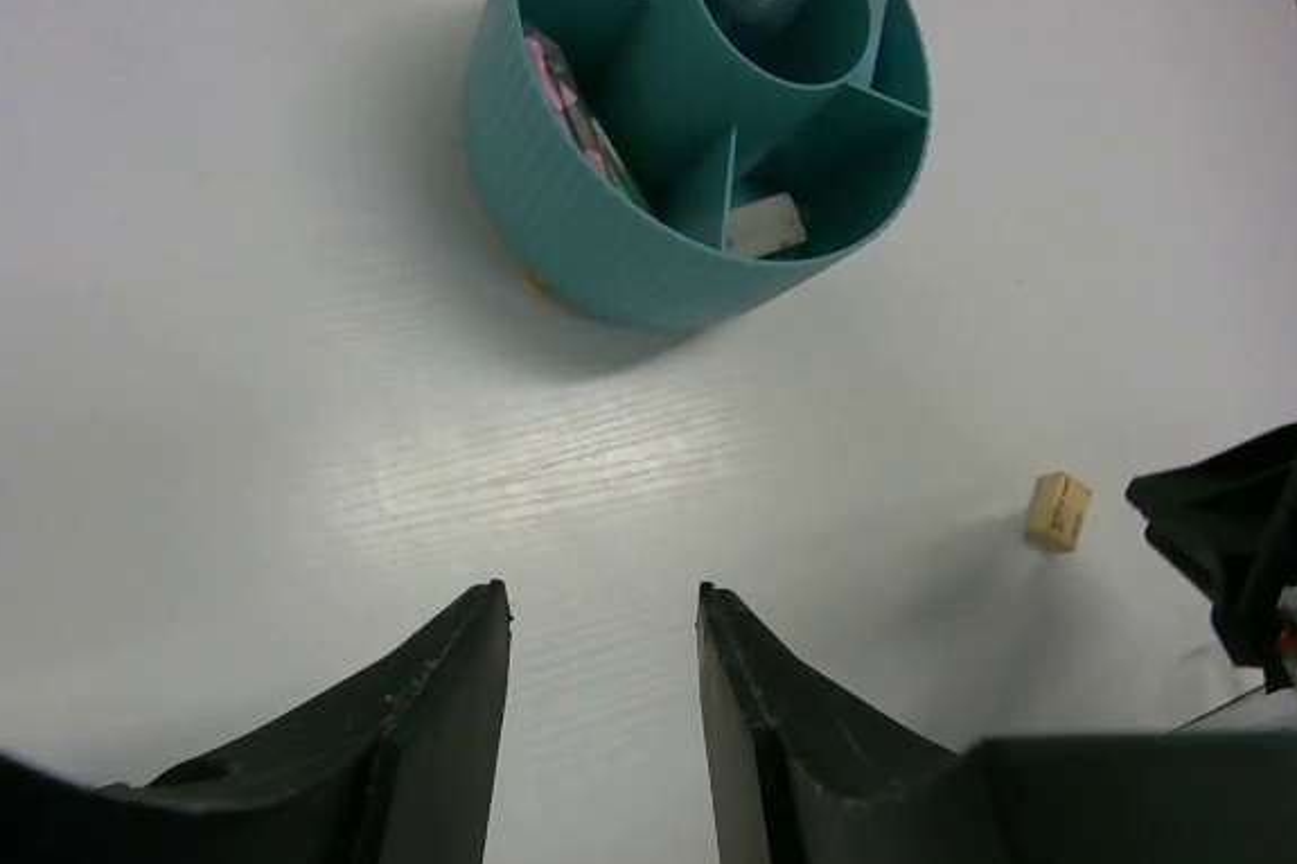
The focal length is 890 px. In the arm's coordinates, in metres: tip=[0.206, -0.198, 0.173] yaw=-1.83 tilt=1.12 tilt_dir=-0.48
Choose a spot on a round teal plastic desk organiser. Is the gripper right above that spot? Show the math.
Round teal plastic desk organiser: at (713, 129)
Going straight down, the gripper lands at: (414, 642)
Error right in the picture: about 0.067 m
Error up in the picture: about 0.152 m
Picture right, in the arm's axes = (cos(yaw), sin(yaw)) = (cos(-1.83), sin(-1.83)) = (-0.256, -0.967)
Picture up, in the arm's axes = (-sin(yaw), cos(yaw)) = (0.967, -0.256)
Move = error right * picture right + error up * picture up = 0.067 * (-0.256, -0.967) + 0.152 * (0.967, -0.256) = (0.130, -0.104) m
New position = tip + move = (0.206, -0.198) + (0.130, -0.104) = (0.336, -0.302) m
Distance to move = sqrt(0.130^2 + (-0.104)^2) = 0.166 m
Lined up (within 0.02 m)? 0.166 >= 0.02, so no
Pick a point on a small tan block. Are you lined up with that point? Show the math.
Small tan block: at (1061, 497)
Going straight down, the gripper lands at: (414, 642)
Error right in the picture: about 0.294 m
Error up in the picture: about 0.068 m
Picture right, in the arm's axes = (cos(yaw), sin(yaw)) = (cos(-1.83), sin(-1.83)) = (-0.256, -0.967)
Picture up, in the arm's axes = (-sin(yaw), cos(yaw)) = (0.967, -0.256)
Move = error right * picture right + error up * picture up = 0.294 * (-0.256, -0.967) + 0.068 * (0.967, -0.256) = (-0.010, -0.302) m
New position = tip + move = (0.206, -0.198) + (-0.010, -0.302) = (0.196, -0.500) m
Distance to move = sqrt((-0.010)^2 + (-0.302)^2) = 0.302 m
Lined up (within 0.02 m)? 0.302 >= 0.02, so no
